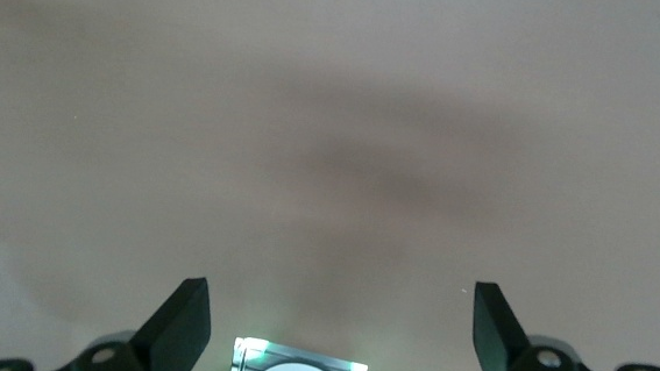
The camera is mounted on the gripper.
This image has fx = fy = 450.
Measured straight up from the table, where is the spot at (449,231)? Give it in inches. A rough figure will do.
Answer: 0 inches
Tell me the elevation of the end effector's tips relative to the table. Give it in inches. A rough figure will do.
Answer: 15 inches
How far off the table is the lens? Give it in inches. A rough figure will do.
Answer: 21 inches
